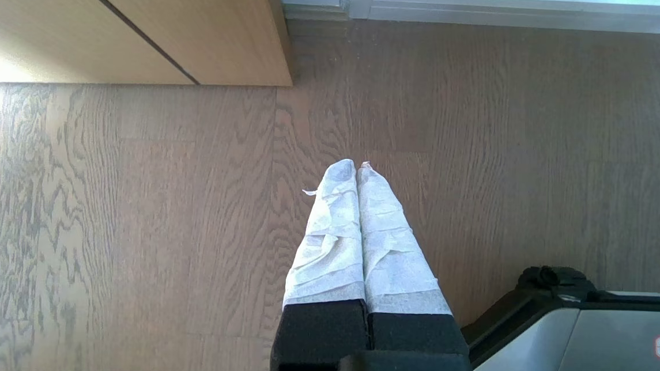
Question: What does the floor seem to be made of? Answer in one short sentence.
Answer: The floor seems to be made of wood.

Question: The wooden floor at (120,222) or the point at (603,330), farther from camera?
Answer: the wooden floor at (120,222)

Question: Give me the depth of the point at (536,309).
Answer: about 39.4 centimetres

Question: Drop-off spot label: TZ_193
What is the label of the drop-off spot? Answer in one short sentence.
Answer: The drop-off spot's label is TZ_193.

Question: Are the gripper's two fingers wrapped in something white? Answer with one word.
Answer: Yes

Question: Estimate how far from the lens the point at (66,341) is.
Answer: about 63.5 centimetres

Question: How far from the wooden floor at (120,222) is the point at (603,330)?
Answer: about 69.2 centimetres

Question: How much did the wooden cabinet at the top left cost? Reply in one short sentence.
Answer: I can't tell its price from the photo.

